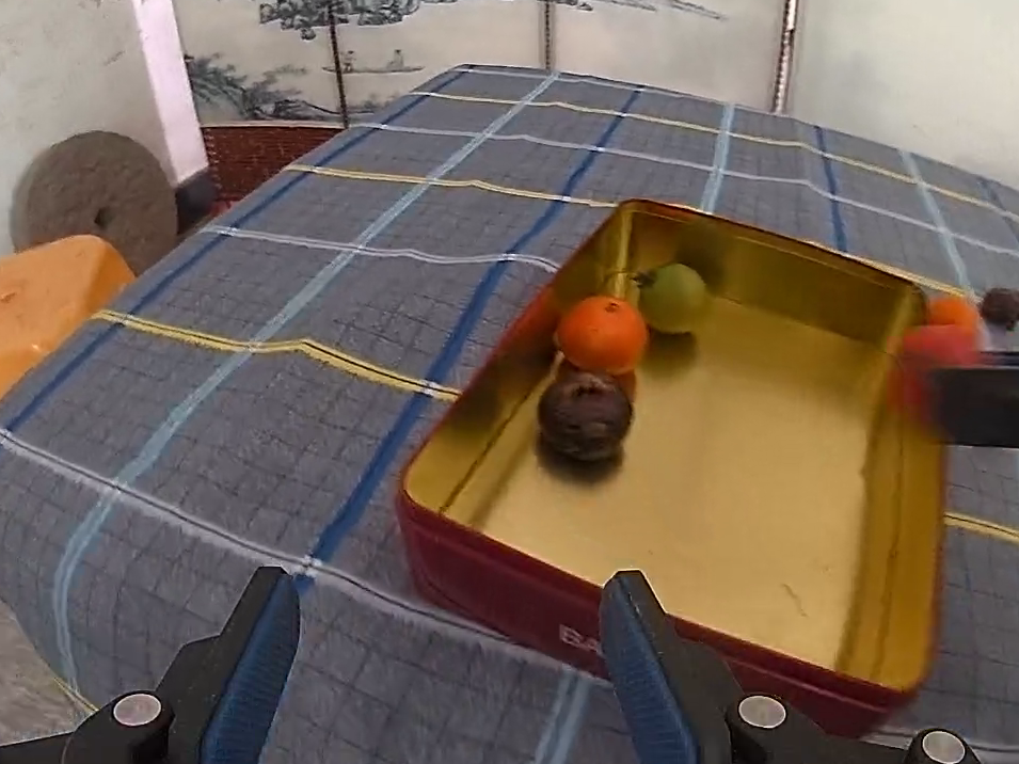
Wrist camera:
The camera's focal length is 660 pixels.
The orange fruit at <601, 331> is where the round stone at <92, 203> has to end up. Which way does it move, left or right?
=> right
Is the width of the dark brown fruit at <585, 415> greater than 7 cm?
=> no
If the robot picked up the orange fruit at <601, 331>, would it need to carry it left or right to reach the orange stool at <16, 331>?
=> left
